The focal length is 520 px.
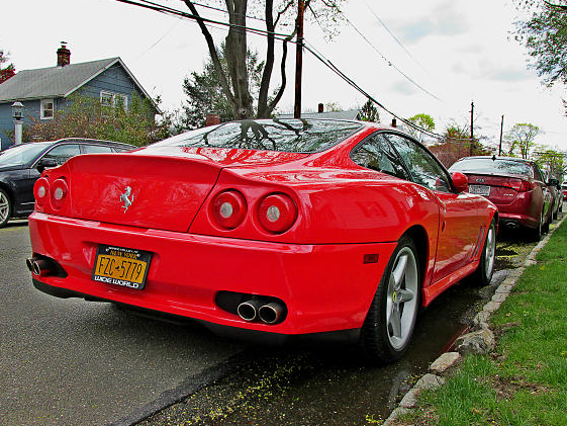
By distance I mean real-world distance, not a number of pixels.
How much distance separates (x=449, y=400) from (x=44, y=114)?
34282 millimetres

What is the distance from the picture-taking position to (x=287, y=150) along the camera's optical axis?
3124mm

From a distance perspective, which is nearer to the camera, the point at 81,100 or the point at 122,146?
the point at 122,146

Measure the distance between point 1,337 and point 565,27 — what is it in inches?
685

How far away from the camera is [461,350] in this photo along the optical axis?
10.2 ft

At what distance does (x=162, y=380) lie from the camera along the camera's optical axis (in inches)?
105

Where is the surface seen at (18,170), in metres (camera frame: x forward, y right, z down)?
(9.30, -4.71, -0.76)

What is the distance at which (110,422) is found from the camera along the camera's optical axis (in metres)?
2.22

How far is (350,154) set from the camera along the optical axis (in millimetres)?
3172

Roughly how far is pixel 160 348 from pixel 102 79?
33078mm

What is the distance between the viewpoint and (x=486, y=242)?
5.24 meters

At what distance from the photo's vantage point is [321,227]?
94.9 inches

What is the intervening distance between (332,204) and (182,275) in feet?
2.62

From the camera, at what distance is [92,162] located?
2924 mm

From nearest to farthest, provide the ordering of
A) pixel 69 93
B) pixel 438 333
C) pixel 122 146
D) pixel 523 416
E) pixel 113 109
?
pixel 523 416
pixel 438 333
pixel 122 146
pixel 113 109
pixel 69 93

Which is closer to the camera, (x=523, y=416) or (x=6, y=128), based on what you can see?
(x=523, y=416)

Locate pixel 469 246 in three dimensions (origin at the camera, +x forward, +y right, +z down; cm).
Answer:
(458, 164, 29)

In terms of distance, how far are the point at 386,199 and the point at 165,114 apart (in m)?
25.7

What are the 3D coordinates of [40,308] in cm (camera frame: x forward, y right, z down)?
(387, -181, 71)

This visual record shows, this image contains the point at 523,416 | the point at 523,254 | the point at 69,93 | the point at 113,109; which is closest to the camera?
the point at 523,416

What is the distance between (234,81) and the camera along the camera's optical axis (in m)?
19.1

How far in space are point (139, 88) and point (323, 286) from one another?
35.8m

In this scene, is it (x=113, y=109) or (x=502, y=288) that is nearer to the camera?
(x=502, y=288)
